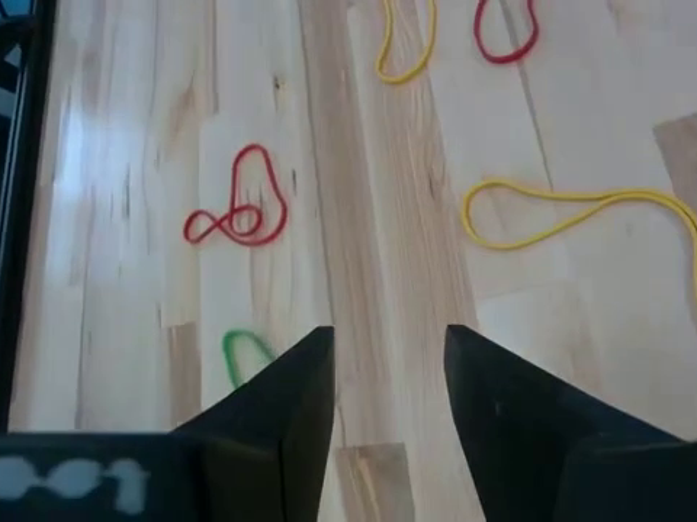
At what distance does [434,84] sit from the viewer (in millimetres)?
254

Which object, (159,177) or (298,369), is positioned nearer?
(298,369)

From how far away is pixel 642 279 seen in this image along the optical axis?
184 mm

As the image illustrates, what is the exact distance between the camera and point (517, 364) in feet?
0.273

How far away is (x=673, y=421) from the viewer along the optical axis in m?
0.169

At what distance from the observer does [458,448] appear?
20.4 cm

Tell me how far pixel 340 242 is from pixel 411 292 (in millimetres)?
52

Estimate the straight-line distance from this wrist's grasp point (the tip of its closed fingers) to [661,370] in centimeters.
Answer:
12.6

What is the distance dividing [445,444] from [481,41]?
7.95 inches

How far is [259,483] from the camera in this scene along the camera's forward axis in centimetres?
4.7

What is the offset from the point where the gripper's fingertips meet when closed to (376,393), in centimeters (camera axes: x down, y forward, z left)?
(4.5, 12.1, -0.3)

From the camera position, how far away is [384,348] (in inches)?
9.20

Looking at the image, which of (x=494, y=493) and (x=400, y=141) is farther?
(x=400, y=141)

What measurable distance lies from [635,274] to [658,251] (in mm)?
12

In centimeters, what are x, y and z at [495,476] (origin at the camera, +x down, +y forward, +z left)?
(3.7, 7.9, -2.5)

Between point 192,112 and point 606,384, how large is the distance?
325 millimetres

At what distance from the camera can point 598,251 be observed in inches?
7.64

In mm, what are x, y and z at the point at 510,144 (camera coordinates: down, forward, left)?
(-56, 224, -77)

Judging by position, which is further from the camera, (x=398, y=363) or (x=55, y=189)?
(x=55, y=189)

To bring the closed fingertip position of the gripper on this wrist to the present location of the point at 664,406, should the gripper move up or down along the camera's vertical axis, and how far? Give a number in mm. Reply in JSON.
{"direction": "down", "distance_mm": 34}

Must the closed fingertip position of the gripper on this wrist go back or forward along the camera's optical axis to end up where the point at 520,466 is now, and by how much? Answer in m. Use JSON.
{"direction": "back", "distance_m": 0.039}

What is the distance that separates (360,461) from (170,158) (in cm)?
26.1

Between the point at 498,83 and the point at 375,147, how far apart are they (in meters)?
0.072

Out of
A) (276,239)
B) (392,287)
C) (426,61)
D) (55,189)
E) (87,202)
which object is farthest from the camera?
(55,189)

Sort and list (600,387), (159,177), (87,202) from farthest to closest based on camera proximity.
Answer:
(87,202), (159,177), (600,387)

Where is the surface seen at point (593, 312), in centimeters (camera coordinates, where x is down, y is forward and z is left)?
(2.1, 19.0, -10.0)

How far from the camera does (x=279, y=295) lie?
274mm
